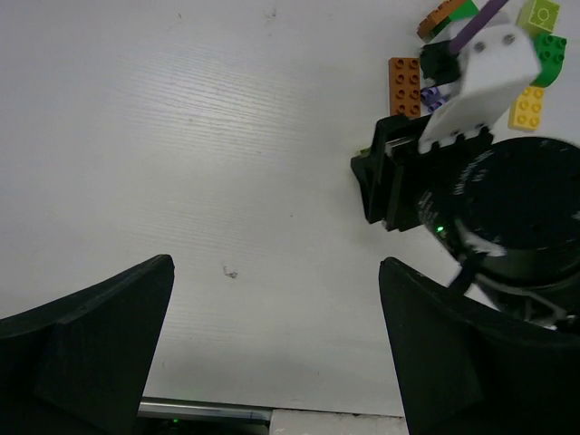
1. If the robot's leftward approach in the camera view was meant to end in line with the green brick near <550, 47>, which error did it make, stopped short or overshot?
overshot
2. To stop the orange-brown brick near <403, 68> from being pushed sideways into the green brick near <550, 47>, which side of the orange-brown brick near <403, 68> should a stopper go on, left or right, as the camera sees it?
right
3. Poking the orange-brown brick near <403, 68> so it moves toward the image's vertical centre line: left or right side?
right
